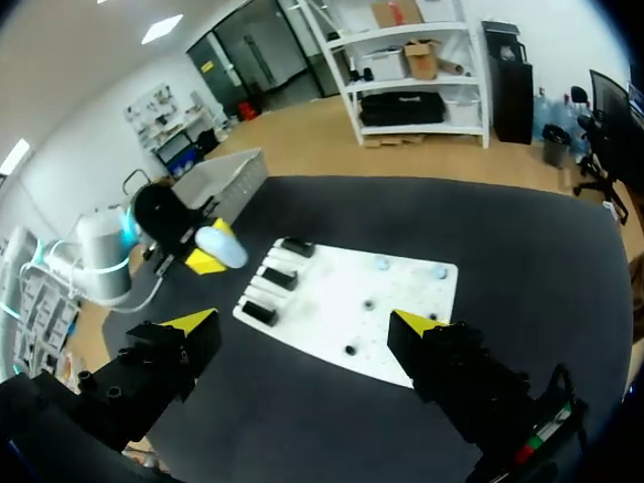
[INFO] closer to viewer the point at (498,119) vs the point at (490,263): The point at (490,263)
[INFO] farther from viewpoint the point at (482,104) vs the point at (303,296): The point at (482,104)
[INFO] camera range to the point at (354,337): 26.1 centimeters
[INFO] spatial distance the point at (254,67) to the point at (482,104): 362.3 centimeters
